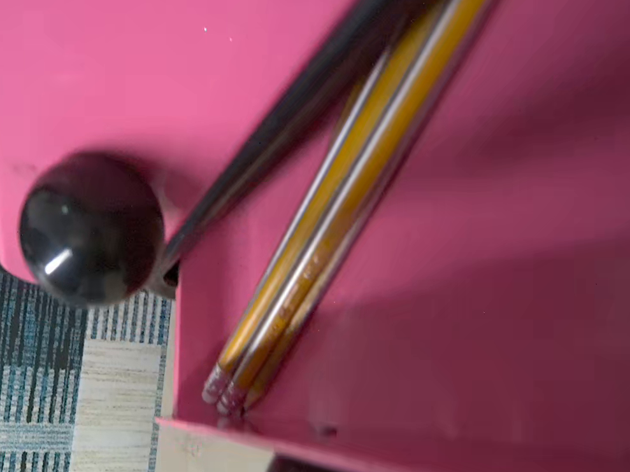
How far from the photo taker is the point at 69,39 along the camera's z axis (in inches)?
2.36

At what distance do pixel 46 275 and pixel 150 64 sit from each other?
4.6cm

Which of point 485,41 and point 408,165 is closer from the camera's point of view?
point 485,41

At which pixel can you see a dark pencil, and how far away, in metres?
(310, 91), 0.078 metres

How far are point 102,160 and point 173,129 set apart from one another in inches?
0.67

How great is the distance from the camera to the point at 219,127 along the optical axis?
8.3 cm

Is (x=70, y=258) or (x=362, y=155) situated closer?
(x=70, y=258)

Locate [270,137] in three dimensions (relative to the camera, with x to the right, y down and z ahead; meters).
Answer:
(-0.010, -0.018, 0.088)

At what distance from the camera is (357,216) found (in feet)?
0.44

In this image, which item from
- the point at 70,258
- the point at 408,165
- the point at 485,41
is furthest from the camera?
the point at 408,165

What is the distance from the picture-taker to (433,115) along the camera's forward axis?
0.11 meters

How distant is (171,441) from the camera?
0.46 m

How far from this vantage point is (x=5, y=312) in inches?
18.50

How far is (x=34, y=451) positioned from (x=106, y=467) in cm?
10.0

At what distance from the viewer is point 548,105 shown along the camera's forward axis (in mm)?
94

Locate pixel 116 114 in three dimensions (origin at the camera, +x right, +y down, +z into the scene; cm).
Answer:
(-3.6, -2.1, 7.5)

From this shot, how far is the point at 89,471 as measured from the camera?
0.50m

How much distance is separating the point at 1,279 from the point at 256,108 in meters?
0.56
